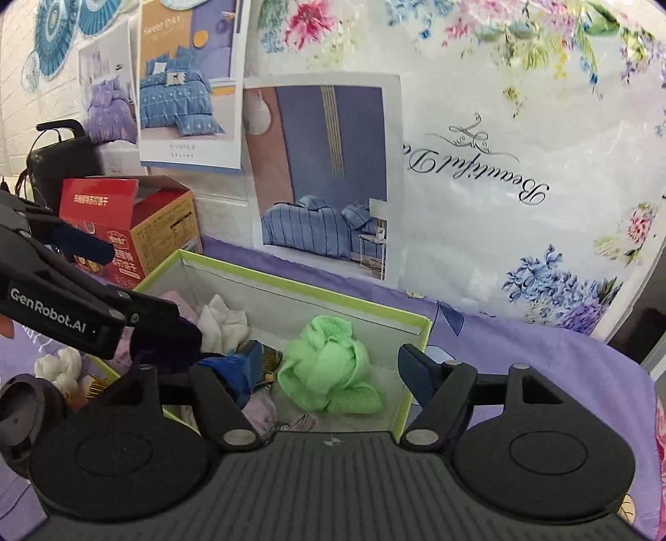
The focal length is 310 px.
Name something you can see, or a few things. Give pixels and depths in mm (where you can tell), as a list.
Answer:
- floral bedding bag (520,166): 241 mm
- black bag (62,158)
- light green cloth (328,366): 251 mm
- green-rimmed cardboard box (291,286): 282 mm
- opened red biscuit carton (133,224): 319 mm
- white cloth (222,320): 303 mm

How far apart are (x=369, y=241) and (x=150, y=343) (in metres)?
0.243

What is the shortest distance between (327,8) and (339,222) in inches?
9.25

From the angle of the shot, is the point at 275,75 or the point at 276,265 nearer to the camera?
the point at 275,75

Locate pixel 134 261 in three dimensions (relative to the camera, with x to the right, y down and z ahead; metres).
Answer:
(-0.253, -0.012, 0.338)

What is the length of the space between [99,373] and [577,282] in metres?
0.554

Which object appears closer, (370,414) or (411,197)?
(370,414)

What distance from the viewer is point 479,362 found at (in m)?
0.299

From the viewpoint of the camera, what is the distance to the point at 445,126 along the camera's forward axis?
9.84 inches

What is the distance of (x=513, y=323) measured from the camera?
1.020ft

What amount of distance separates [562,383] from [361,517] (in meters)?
0.346

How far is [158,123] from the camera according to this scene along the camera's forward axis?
342mm

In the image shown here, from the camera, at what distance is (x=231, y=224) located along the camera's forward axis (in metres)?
0.423

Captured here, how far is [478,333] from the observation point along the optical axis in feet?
1.064

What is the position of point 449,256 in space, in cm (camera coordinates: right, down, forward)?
(12.6, -1.6, 32.0)

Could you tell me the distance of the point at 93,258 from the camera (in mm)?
183

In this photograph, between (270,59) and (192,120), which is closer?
(270,59)

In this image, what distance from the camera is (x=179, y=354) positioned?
23.8 cm
